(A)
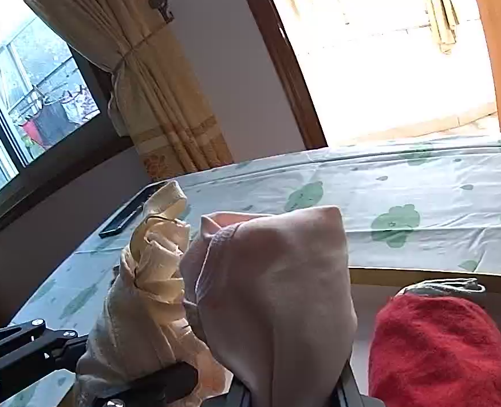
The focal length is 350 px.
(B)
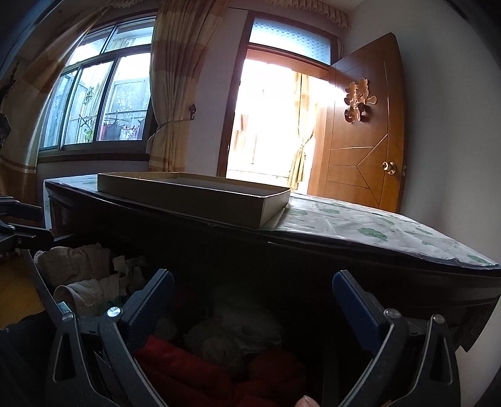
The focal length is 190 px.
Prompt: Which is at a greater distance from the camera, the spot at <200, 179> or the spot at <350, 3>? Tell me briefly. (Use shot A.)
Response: The spot at <350, 3>, it's more distant.

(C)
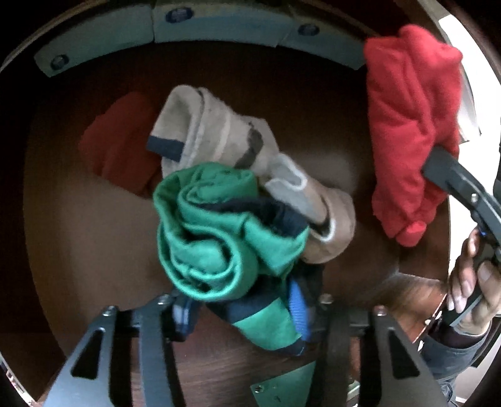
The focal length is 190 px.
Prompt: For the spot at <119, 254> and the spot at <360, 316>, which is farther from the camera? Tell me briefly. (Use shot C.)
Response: I'd go with the spot at <119, 254>.

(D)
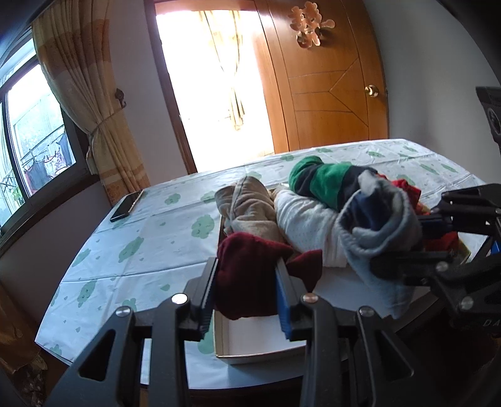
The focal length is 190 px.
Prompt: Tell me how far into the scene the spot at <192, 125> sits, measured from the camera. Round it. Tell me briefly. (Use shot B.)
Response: Approximately 40 inches.

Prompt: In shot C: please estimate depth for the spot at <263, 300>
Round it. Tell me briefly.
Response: 3 inches.

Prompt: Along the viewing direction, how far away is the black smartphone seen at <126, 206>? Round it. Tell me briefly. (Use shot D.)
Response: It's about 16 inches away.

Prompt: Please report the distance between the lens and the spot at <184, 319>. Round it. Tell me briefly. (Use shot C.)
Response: Estimated at 3 inches.

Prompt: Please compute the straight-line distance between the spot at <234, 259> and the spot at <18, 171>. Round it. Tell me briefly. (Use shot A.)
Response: ~54 inches

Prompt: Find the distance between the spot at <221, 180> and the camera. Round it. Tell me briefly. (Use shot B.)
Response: The depth is 15 inches.

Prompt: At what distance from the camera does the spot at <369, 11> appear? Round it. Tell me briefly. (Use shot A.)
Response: Depth: 63 inches.

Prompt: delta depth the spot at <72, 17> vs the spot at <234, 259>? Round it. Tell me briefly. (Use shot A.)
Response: 27 inches, approximately.

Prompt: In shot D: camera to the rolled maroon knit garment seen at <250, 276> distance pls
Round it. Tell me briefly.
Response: Approximately 4 inches.

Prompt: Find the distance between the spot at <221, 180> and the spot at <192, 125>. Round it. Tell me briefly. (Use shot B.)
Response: It's about 33 inches.

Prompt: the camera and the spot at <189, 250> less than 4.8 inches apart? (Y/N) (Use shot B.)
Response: N

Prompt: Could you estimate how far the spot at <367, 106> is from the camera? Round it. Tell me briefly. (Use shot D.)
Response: 25 inches from the camera.

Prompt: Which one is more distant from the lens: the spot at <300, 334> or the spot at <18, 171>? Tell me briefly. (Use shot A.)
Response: The spot at <18, 171> is more distant.

